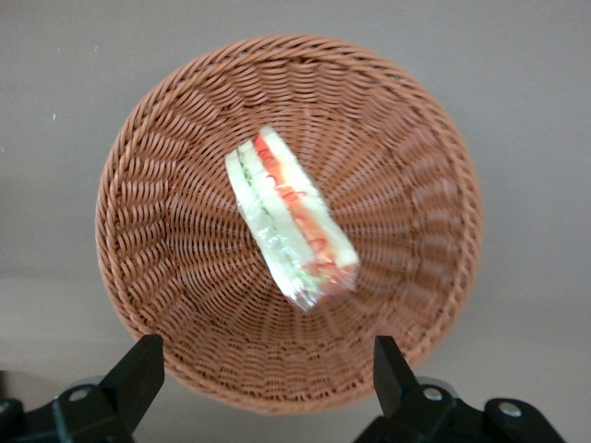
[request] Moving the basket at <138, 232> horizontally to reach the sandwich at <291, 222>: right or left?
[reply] right
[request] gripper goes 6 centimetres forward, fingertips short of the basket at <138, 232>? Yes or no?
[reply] yes
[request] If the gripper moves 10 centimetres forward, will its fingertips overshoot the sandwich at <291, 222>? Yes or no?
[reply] yes
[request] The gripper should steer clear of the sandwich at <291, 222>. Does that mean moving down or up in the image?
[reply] down
